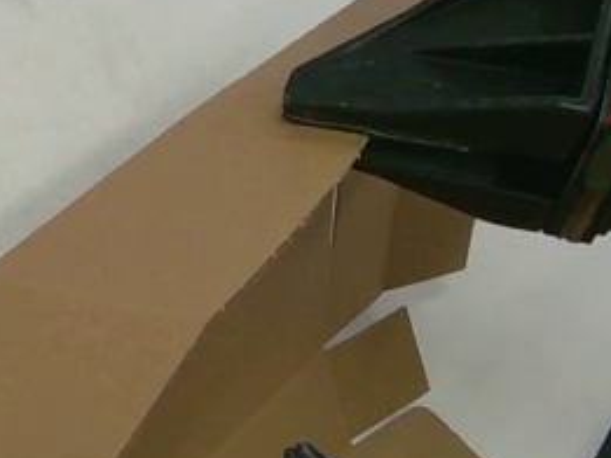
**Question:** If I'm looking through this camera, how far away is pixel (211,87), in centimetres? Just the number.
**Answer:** 60.7

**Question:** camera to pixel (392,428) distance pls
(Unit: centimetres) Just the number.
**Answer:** 52.7

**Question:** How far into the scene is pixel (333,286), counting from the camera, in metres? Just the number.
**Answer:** 0.480

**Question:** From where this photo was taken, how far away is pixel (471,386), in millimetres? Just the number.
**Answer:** 574

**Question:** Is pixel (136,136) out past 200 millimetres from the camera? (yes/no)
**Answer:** yes

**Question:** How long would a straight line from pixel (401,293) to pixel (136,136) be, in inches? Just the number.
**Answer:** 7.4

